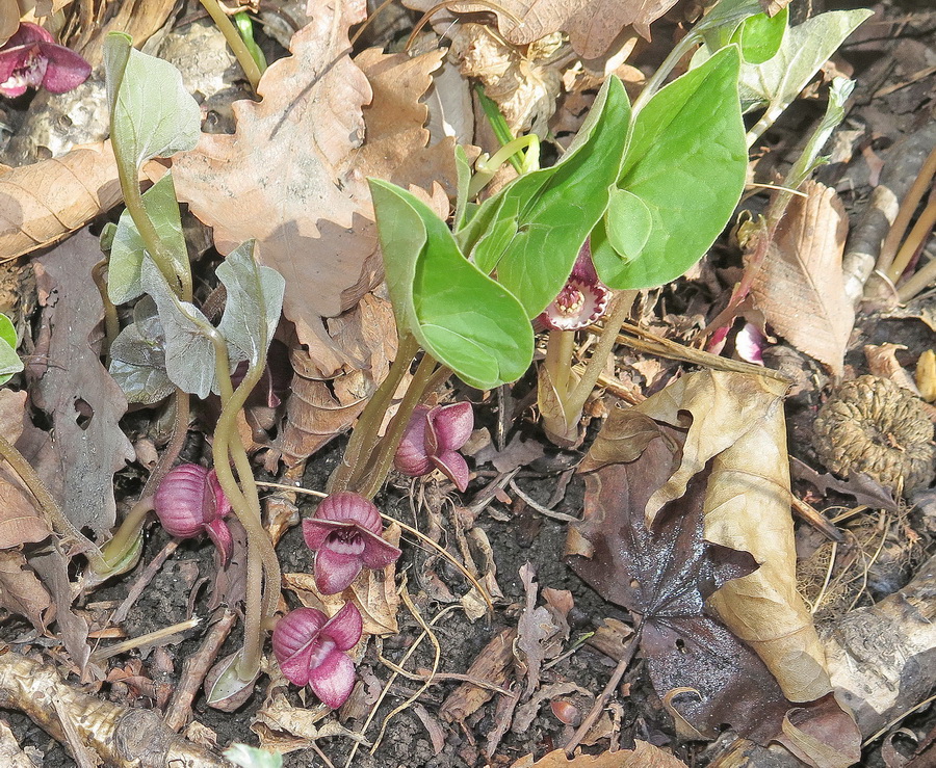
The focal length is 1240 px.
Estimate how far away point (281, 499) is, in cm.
31.4
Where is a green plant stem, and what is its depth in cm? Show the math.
Location: (243, 508)
Edges: (212, 327), (259, 667)
Span in the image = √((259 − 212)² + (667 − 327)²) = 343 px
Actual span ≈ 7.7 cm
Depth = focal length × actual span ÷ span in the image = 1240 × 7.7 ÷ 343 = 27.8 cm
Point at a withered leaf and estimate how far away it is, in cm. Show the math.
Location: (316, 165)
Edges: (285, 312), (363, 3)
Span in the image = √((363 − 285)² + (312 − 3)²) = 319 px
Actual span ≈ 7.9 cm
Depth = focal length × actual span ÷ span in the image = 1240 × 7.9 ÷ 319 = 30.7 cm
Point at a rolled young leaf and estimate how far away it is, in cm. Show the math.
Location: (681, 175)
Edges: (638, 287), (729, 46)
Span in the image = √((729 − 638)² + (287 − 46)²) = 258 px
Actual span ≈ 5.5 cm
Depth = focal length × actual span ÷ span in the image = 1240 × 5.5 ÷ 258 = 26.4 cm
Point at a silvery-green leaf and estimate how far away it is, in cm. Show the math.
Location: (181, 336)
Edges: (148, 254), (207, 396)
Span in the image = √((207 − 148)² + (396 − 254)²) = 154 px
Actual span ≈ 3.4 cm
Depth = focal length × actual span ÷ span in the image = 1240 × 3.4 ÷ 154 = 27.4 cm
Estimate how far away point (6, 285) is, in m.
0.315
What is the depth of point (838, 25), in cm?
31.6
